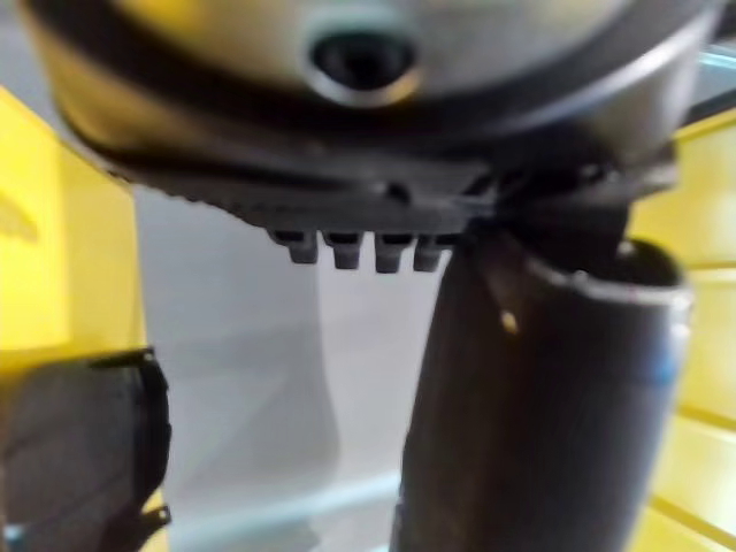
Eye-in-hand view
Input: Next: the point at (70,385) or the point at (583,243), which is closer to the camera?
Output: the point at (583,243)
Input: how far apart the point at (355,22) and the point at (74,261)
[centimetres]
Output: about 8.1 centimeters
Input: At what distance from the camera does the point at (77,282) appear (centimetres)?
Output: about 7.7 centimeters
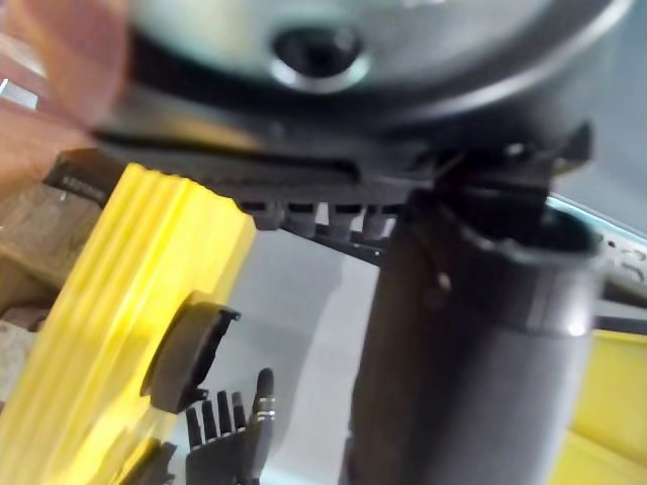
Input: Next: the point at (140,243) or the point at (500,72), which is closer to the camera?
Output: the point at (500,72)
Input: how far apart the point at (131,235) and the point at (500,72)
[centimetres]
Output: about 26.4 centimeters
Input: At what distance from the camera does the point at (88,330) appear (centimetres)?
Output: about 22.4 centimeters
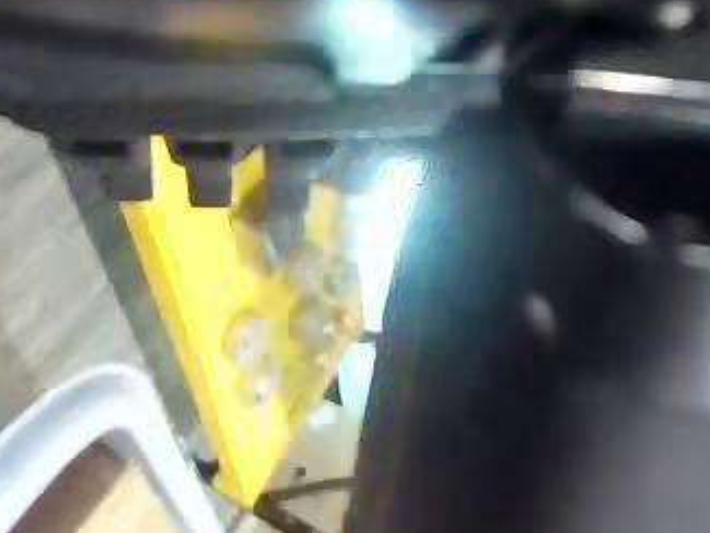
Input: Next: the point at (129,381) or the point at (92,40), which is closer to the camera?
Output: the point at (92,40)
Input: how far apart the point at (223,121) and the point at (92,40)
[centimetres]
Output: about 1.8 centimeters
Input: At what distance from the camera does the point at (223,121) appear (centimetres)?
Output: about 6.5 centimeters
